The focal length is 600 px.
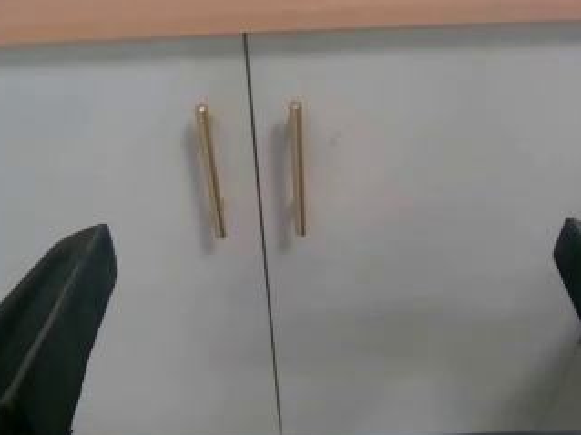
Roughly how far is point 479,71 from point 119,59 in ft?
0.98

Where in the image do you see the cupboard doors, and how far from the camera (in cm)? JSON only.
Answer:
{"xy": [443, 281], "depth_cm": 68.1}

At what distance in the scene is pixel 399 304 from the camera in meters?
0.70

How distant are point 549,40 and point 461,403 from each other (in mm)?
547

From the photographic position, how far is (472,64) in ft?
1.67

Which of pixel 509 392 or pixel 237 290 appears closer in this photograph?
pixel 237 290

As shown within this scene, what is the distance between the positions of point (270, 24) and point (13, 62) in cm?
21.0

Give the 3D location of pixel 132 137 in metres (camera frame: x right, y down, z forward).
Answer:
(-0.142, -0.071, 0.538)

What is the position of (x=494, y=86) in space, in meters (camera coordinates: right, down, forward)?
(0.176, -0.113, 0.523)

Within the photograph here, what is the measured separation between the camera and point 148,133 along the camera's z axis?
0.54 metres

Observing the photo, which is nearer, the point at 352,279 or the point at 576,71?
the point at 576,71

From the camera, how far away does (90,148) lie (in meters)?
0.54

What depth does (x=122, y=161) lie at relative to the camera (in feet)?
1.81

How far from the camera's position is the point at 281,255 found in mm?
640

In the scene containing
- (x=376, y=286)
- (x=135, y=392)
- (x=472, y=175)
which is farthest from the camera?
(x=135, y=392)

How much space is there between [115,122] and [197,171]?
0.09 metres

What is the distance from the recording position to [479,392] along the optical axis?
2.734 ft

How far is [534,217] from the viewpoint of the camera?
0.62 m
